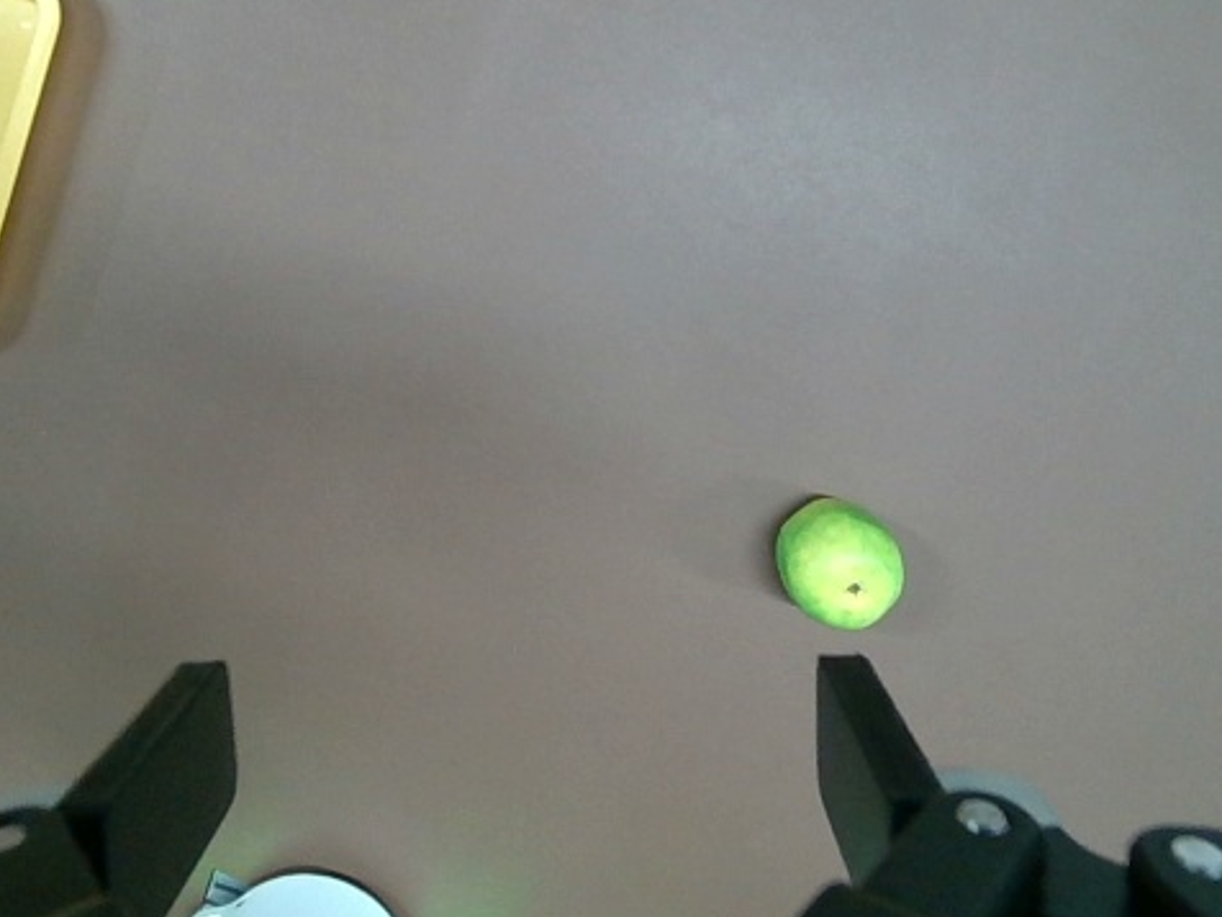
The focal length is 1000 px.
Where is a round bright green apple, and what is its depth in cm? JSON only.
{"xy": [838, 556], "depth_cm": 61.7}
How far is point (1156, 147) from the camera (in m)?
0.644
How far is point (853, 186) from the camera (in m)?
0.654
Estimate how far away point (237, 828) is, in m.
0.722
